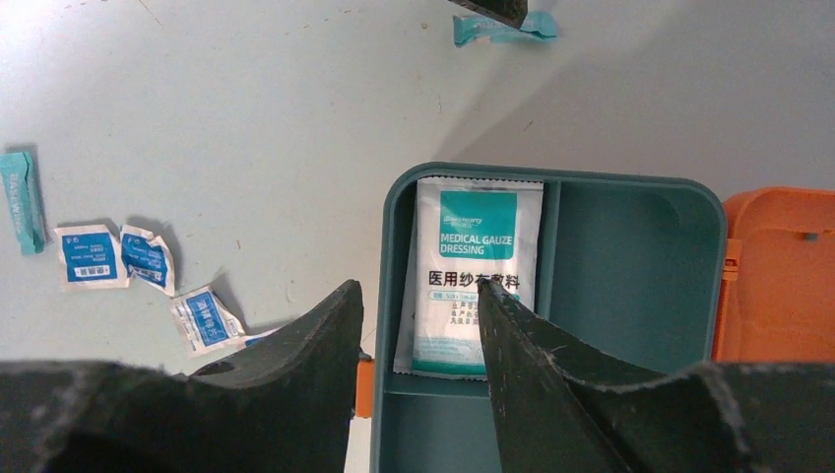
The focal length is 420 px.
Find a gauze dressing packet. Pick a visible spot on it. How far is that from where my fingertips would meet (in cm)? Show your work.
Where the fingertips would meet: at (419, 286), depth: about 14.9 cm
Gauze dressing packet: at (477, 214), depth: about 20.0 cm
Ahead = object depth - fingertip depth = 20.0 - 14.9 = 5.1 cm
Right of the fingertips: about 2.7 cm
Down from the fingertips: about -2.8 cm
Straight-line distance = sqrt(ahead^2 + right^2 + down^2) = sqrt(5.1^2 + 2.7^2 + (-2.8)^2) = 6.4 cm
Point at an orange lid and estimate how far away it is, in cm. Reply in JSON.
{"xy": [775, 317], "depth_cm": 25.7}
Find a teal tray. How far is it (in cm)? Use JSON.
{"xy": [633, 231], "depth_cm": 21.4}
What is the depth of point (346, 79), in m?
0.31
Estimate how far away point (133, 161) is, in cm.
31.5
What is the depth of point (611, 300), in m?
0.21
